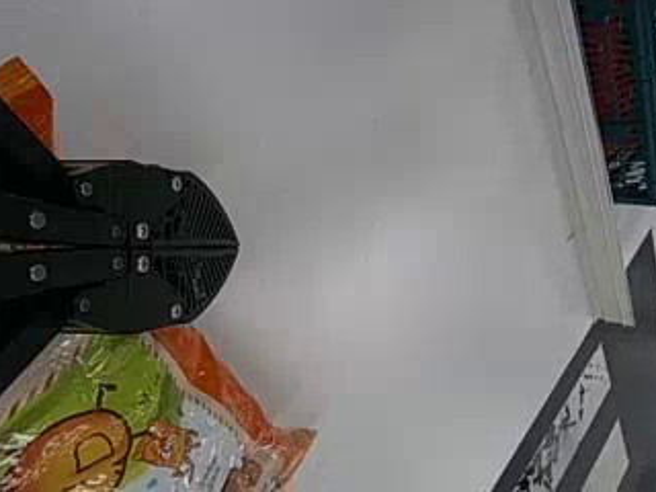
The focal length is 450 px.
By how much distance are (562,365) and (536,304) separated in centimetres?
10.9

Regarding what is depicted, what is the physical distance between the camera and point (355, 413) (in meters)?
0.314

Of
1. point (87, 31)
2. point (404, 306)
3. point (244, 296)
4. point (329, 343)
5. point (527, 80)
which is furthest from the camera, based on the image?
point (527, 80)

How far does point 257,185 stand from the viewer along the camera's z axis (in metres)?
0.249

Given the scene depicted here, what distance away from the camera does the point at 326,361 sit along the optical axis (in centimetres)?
29.3

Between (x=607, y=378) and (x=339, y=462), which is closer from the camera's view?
(x=339, y=462)

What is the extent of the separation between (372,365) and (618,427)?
3.209m

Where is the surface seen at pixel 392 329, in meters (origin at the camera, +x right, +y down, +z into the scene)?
(0.048, 0.061, 0.325)

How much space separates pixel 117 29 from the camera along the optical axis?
20.3 cm

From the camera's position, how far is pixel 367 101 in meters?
0.284

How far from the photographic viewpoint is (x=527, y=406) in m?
0.456

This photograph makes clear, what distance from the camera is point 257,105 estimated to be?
0.243 meters

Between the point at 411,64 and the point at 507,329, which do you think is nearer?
the point at 411,64

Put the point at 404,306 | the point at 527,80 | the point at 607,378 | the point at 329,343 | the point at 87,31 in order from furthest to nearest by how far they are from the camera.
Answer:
the point at 607,378
the point at 527,80
the point at 404,306
the point at 329,343
the point at 87,31

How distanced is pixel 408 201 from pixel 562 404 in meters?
2.341

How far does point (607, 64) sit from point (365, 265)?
31.0 cm

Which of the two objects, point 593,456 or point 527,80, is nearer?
point 527,80

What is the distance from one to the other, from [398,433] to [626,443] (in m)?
3.401

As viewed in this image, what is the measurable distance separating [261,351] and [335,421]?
0.272 ft

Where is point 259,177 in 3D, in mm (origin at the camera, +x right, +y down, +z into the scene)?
(-37, -38, 249)

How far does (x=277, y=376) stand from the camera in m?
0.272

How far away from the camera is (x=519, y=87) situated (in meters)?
0.376

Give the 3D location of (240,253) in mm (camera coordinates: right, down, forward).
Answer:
(-47, 4, 248)
